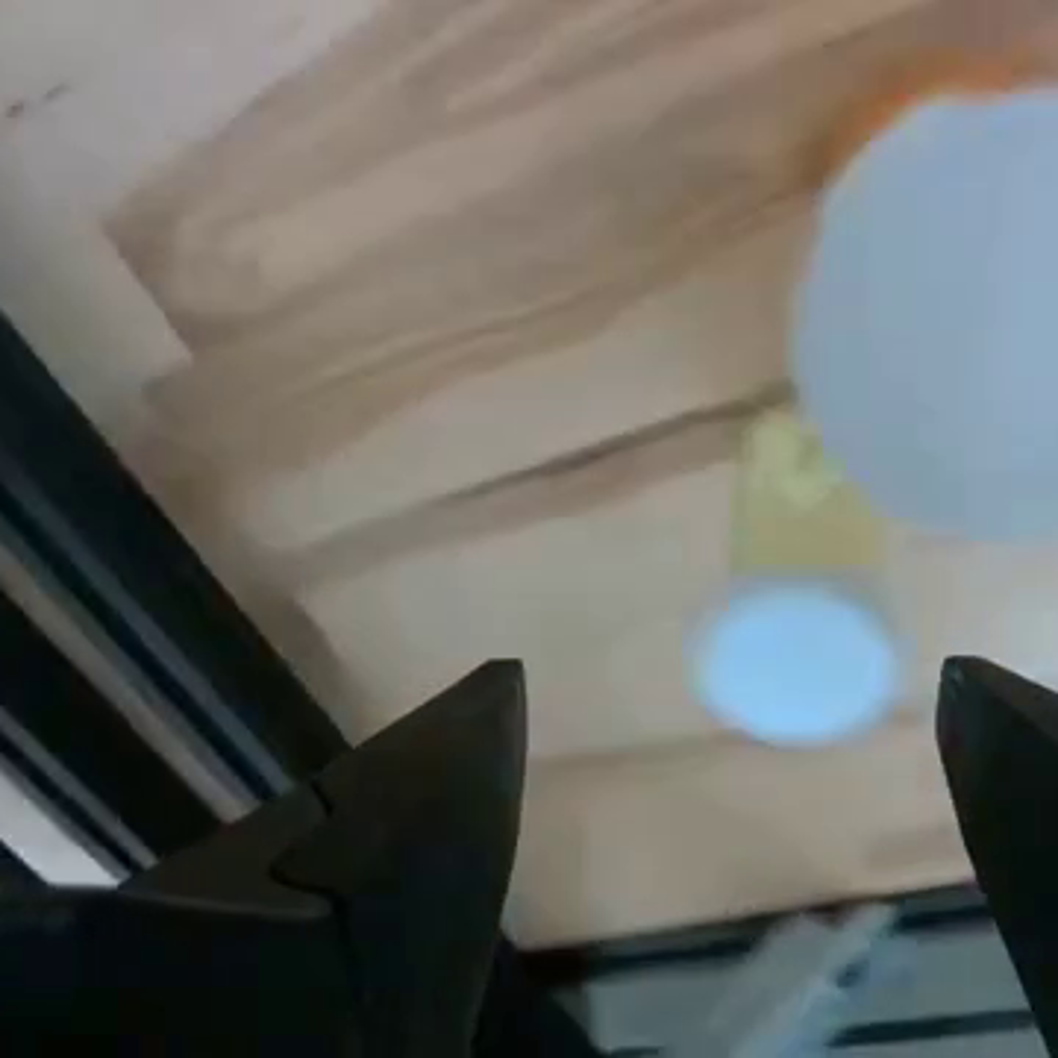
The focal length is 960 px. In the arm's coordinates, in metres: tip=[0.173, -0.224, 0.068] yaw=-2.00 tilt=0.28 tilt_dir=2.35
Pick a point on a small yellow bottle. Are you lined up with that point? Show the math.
Small yellow bottle: at (797, 653)
Going straight down, the gripper lands at: (736, 620)
Gap right in the picture ≈ 0.007 m
Gap up in the picture ≈ -0.004 m
Picture right, in the arm's axes = (cos(yaw), sin(yaw)) = (cos(-2.00), sin(-2.00)) = (-0.416, -0.909)
Picture up, in the arm's axes = (-sin(yaw), cos(yaw)) = (0.909, -0.416)
Move = gap right × picture right + gap up × picture up = 0.007 × (-0.416, -0.909) + (-0.004) × (0.909, -0.416) = (-0.007, -0.005) m
Target = tip + move = (0.173, -0.224) + (-0.007, -0.005) = (0.166, -0.229) m
Length of the move = √((-0.007)² + (-0.005)²) = 0.009 m
Lined up (within 0.02 m)? 0.009 < 0.02, so yes
